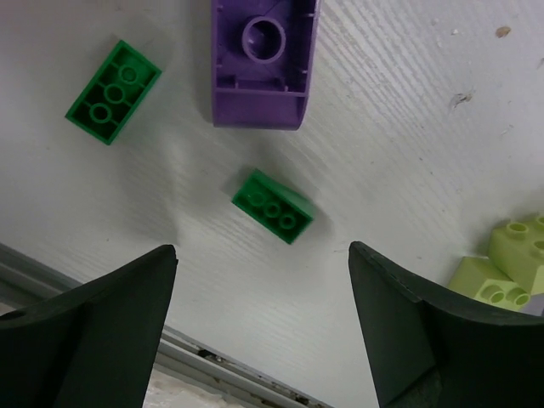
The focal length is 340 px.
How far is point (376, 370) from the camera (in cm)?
11.1
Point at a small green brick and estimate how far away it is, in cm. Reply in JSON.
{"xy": [120, 85], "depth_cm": 11.4}
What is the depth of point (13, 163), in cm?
13.0
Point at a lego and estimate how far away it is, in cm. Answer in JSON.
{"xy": [516, 244], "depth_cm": 16.7}
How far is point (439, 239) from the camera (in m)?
0.18
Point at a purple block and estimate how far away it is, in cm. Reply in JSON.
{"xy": [263, 38], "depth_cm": 10.4}
